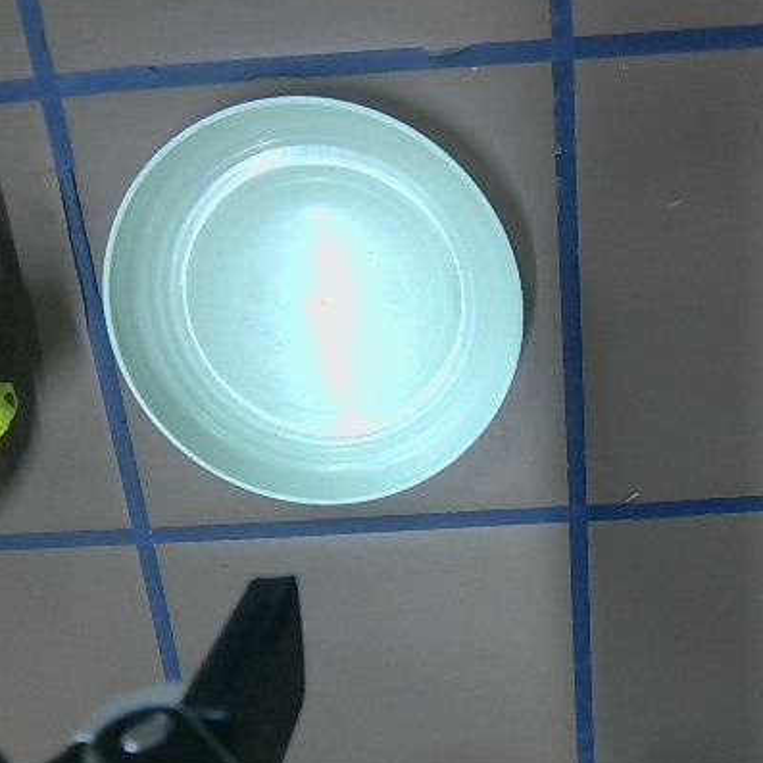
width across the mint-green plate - 195 mm
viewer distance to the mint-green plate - 437 mm
